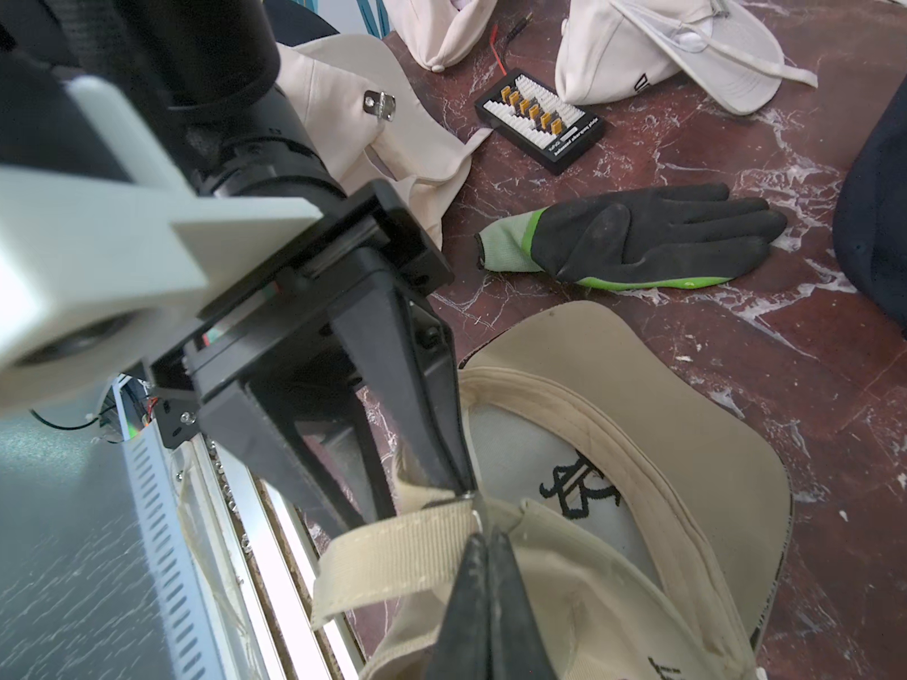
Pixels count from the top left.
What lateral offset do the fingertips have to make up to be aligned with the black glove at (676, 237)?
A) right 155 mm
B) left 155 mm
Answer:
A)
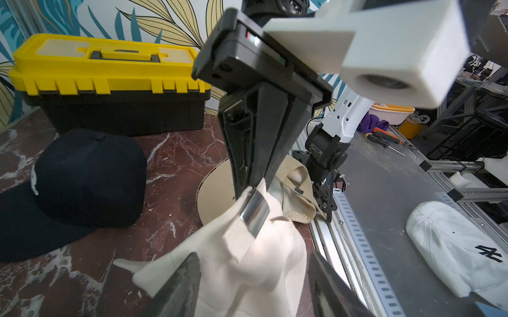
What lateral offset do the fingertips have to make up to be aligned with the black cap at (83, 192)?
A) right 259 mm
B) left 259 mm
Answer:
B)
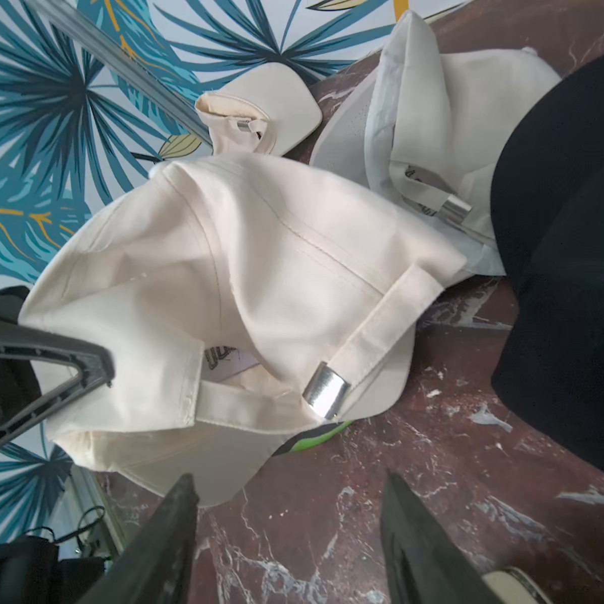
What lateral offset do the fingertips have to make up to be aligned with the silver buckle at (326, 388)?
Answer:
right 18 mm
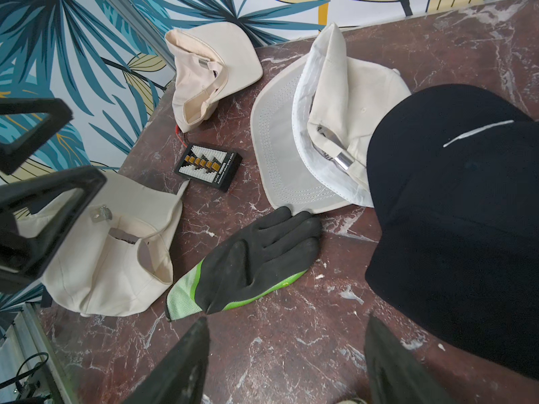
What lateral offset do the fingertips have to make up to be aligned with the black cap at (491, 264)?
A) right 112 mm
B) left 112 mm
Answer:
A)
